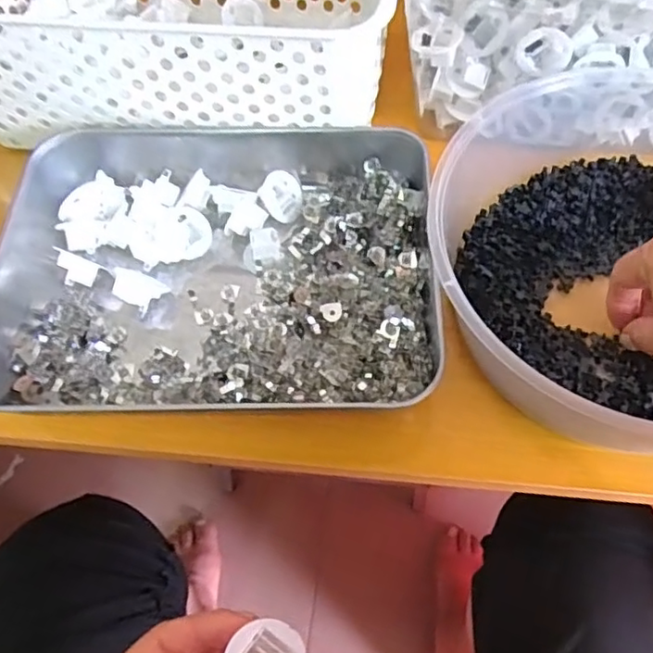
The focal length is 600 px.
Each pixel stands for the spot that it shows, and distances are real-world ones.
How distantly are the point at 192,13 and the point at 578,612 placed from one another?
1.766 ft

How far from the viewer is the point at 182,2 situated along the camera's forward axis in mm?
527

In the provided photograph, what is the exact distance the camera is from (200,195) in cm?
41.2

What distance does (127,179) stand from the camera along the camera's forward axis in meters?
0.439

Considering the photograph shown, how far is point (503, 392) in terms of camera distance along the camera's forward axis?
0.335 m

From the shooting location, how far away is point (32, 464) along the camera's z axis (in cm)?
91.3

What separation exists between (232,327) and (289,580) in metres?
0.531

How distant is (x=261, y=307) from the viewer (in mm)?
384

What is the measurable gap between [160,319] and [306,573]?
1.705 ft

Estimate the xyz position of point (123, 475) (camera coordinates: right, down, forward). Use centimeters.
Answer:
(-27.5, 21.0, 84.4)

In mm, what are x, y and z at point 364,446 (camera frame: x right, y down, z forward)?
(24, 74, 357)

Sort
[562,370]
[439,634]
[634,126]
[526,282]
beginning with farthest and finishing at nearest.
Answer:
1. [439,634]
2. [634,126]
3. [526,282]
4. [562,370]

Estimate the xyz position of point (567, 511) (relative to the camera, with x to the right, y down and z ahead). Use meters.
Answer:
(0.160, 0.124, 0.374)

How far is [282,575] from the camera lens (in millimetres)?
787

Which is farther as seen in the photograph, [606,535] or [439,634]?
[439,634]

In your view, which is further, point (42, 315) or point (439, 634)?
point (439, 634)

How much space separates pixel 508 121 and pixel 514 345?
7.31 inches

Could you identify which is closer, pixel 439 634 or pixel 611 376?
pixel 611 376

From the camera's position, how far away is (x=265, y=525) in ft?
2.678

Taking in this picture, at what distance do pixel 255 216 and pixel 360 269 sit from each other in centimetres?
7.9

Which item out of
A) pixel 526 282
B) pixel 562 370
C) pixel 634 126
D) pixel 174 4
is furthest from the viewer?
pixel 174 4

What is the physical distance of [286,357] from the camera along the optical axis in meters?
0.355

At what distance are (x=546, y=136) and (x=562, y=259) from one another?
0.111 m
